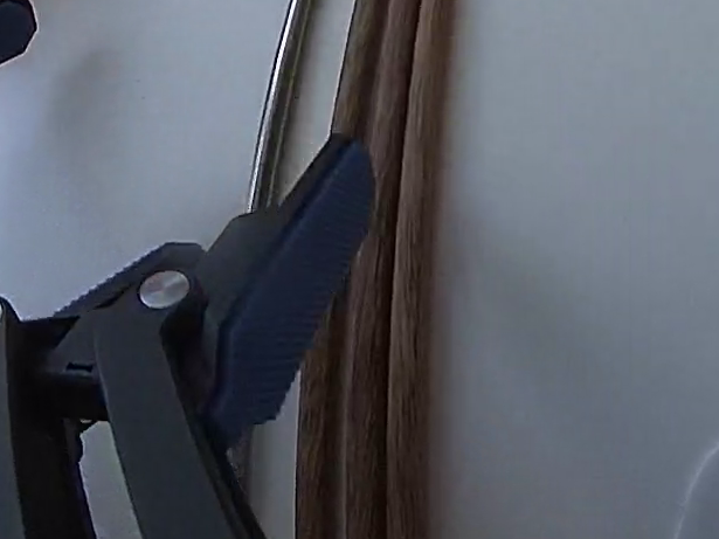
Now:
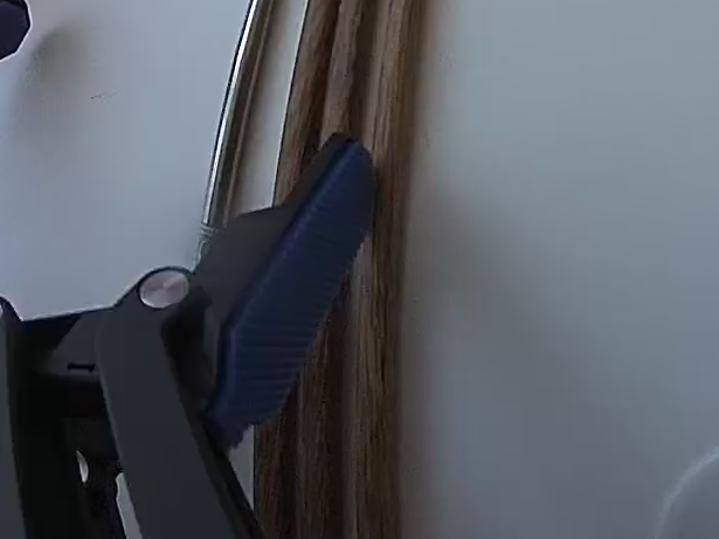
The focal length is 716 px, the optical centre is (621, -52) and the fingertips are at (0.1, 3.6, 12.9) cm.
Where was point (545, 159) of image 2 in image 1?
[569, 152]
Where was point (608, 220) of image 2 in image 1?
[629, 208]
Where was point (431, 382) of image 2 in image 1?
[463, 365]
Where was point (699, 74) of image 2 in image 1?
out of view
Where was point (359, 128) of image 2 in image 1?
[397, 125]
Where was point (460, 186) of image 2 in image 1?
[487, 181]
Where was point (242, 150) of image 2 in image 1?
[283, 147]
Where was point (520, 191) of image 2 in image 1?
[545, 183]
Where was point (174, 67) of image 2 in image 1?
[215, 71]
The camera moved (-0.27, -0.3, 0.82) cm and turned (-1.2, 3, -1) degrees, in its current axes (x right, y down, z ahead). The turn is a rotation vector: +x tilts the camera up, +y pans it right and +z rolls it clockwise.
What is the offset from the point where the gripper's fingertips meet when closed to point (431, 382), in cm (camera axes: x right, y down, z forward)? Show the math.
In image 1: (463, 365)
Lens distortion: too large to triangulate
Depth ~ 11.0 cm
Right of the camera ~ -3.5 cm
Down from the camera ~ 7.9 cm
Offset = (right, down, depth) - fingertips = (-3.5, 7.9, 11.0) - (0.1, 3.6, 12.9) = (-3.6, 4.3, -1.9) cm
If I closed now, would that point be between the fingertips? no
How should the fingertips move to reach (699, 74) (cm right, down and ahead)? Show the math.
In image 1: out of view, so can't triangulate
Depth ~ 13.1 cm
Right of the camera = (x - centre x) * depth / focal length = (699 - 621) * 13.1 / 716 = 1.4 cm
Down from the camera = (y - centre y) * depth / focal length = (74 - (-52)) * 13.1 / 716 = 2.3 cm
Offset = (right, down, depth) - fingertips = (1.4, 2.3, 13.1) - (0.1, 3.6, 12.9) = (1.3, -1.3, 0.2) cm
If I closed now, would that point be between the fingertips? maybe
